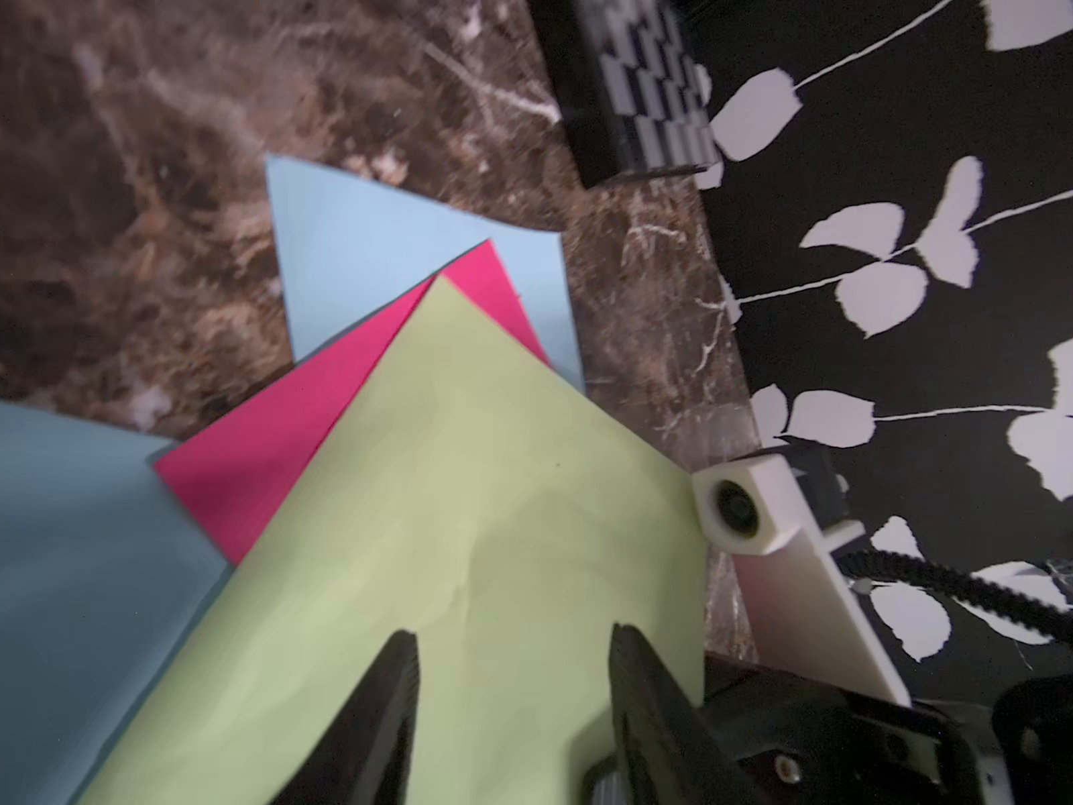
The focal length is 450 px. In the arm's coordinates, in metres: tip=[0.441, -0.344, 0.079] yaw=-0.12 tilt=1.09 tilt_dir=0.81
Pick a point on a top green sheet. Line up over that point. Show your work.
Top green sheet: at (467, 521)
Spot straight below the gripper: (369, 623)
Error right in the picture ~ 0.034 m
Error up in the picture ~ 0.027 m
Picture right, in the arm's axes = (cos(yaw), sin(yaw)) = (cos(-0.12), sin(-0.12)) = (0.993, -0.120)
Picture up, in the arm's axes = (-sin(yaw), cos(yaw)) = (0.120, 0.993)
Move = error right * picture right + error up * picture up = 0.034 * (0.993, -0.120) + 0.027 * (0.120, 0.993) = (0.037, 0.023) m
New position = tip + move = (0.441, -0.344) + (0.037, 0.023) = (0.478, -0.321) m
Length of the move = sqrt(0.037**2 + 0.023**2) = 0.044 m
Already lined up (within 0.02 m)? 0.044 >= 0.02, so no
